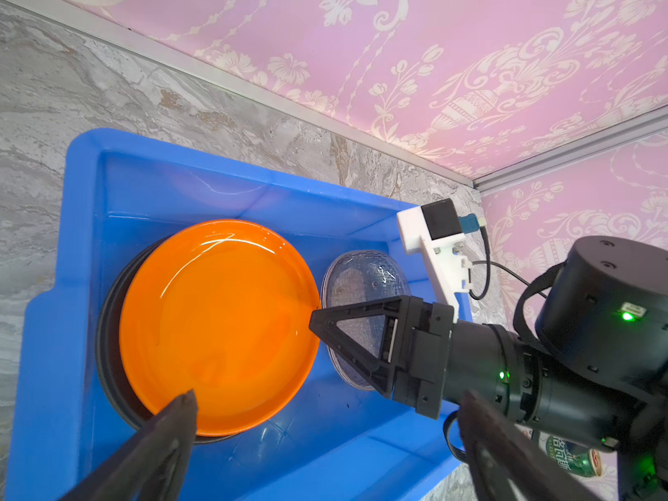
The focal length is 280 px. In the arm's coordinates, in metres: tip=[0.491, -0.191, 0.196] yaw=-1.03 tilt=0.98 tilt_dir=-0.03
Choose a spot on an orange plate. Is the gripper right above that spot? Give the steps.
Orange plate: at (223, 298)
Spot straight below the gripper: (196, 374)
Gap right in the image ≈ 0.015 m
Gap up in the image ≈ 0.052 m
Image right, in the arm's axes = (cos(yaw), sin(yaw)) = (cos(-1.03), sin(-1.03)) = (0.515, -0.857)
Image up, in the arm's axes = (-sin(yaw), cos(yaw)) = (0.857, 0.515)
Move = gap right × image right + gap up × image up = 0.015 × (0.515, -0.857) + 0.052 × (0.857, 0.515) = (0.052, 0.014) m
Target = tip + move = (0.491, -0.191) + (0.052, 0.014) = (0.543, -0.177) m
Length of the move = √(0.052² + 0.014²) = 0.054 m
Lined up (within 0.02 m)? 0.054 ≥ 0.02, so no
